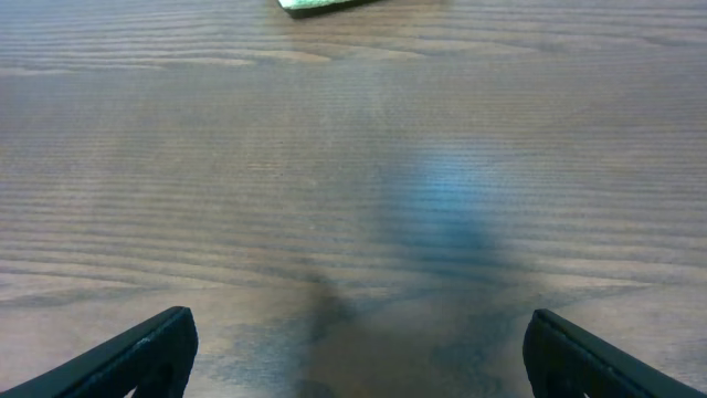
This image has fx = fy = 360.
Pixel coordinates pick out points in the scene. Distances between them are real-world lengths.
Compute the norm of the vector from the spot at pixel <268, 199> to the spot at pixel <456, 62>. They're about 17.4 cm apart.
Need depth of the spot at pixel <676, 97> from the camera. Around 23.9 cm.
How far is the spot at pixel <268, 199> from where the picture was taken? About 22.2 cm.
Compared with the spot at pixel <640, 224>, is the spot at pixel <582, 17> closer to the camera? nope
